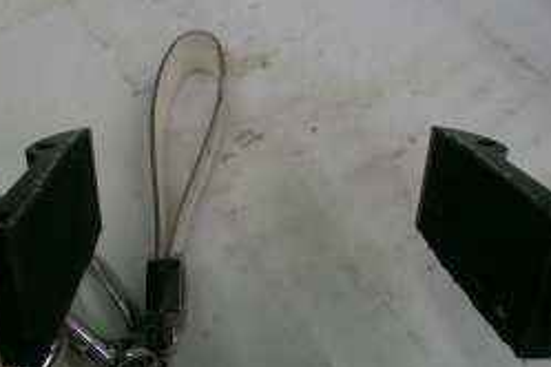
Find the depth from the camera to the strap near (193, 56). 16.3cm
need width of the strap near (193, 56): 2.0cm
